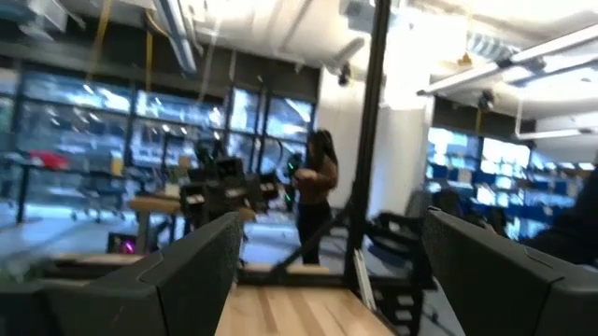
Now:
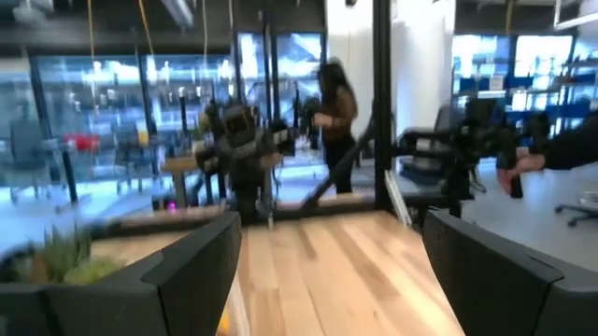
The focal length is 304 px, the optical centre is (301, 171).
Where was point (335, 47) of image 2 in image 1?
[324, 118]
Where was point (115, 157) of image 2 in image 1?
[79, 182]
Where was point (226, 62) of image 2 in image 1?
[218, 111]
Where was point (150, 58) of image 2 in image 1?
[143, 93]
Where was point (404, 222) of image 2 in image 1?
[367, 305]
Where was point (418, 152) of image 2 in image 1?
[389, 233]
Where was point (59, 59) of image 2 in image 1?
[51, 77]
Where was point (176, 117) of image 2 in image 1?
[155, 153]
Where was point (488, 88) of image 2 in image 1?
[456, 179]
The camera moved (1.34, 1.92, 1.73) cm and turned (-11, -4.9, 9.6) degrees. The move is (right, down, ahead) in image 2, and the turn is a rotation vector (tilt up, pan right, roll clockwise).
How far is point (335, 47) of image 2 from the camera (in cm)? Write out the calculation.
Same point in image 1: (324, 118)
Lens distortion: small
Corrected for the turn = (324, 118) rotated by (11, 4.9, -9.6) degrees = (337, 49)
Shift in x = 337 - 335 = 2 px, too small to triangulate
Depth ≈ 443.7 cm
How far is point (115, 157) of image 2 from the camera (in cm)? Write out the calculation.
Same point in image 1: (79, 182)
Lens distortion: small
Corrected for the turn = (79, 182) rotated by (11, 4.9, -9.6) degrees = (116, 158)
Shift in x = 116 - 115 = 1 px, too small to triangulate
Depth ≈ 391.5 cm
